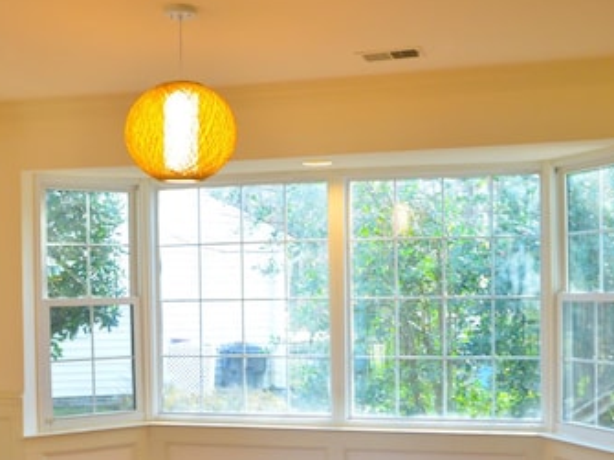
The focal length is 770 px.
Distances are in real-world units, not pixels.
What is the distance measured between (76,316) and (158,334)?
1.79 ft

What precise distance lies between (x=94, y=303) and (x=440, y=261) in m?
2.25

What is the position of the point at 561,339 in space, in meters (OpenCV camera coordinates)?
(1.49, 0.64, 4.43)

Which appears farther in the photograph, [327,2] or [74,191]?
[74,191]

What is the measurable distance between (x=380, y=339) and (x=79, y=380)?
6.41 ft

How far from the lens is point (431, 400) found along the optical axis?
15.5 ft

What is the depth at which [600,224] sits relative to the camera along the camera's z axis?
4.23m

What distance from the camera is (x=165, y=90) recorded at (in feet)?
9.86

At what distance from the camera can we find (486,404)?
4.62 m

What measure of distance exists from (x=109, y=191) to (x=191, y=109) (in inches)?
94.1

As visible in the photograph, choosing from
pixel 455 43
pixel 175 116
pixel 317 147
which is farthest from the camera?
pixel 317 147

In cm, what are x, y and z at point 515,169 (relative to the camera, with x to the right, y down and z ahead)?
(126, -36, 463)

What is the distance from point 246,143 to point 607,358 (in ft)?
7.83

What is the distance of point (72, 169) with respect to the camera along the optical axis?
494 centimetres

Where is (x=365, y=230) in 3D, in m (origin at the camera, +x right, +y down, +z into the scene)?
(0.37, 0.00, 4.91)

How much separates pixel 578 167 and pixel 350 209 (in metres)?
1.40

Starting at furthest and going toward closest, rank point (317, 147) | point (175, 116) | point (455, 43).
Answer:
1. point (317, 147)
2. point (455, 43)
3. point (175, 116)

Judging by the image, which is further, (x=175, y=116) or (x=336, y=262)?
(x=336, y=262)

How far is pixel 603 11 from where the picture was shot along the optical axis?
10.9 feet

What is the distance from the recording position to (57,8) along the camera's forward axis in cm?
331

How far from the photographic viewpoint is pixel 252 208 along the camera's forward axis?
512 centimetres

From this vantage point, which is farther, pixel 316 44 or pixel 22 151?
pixel 22 151

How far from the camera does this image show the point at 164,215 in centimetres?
528
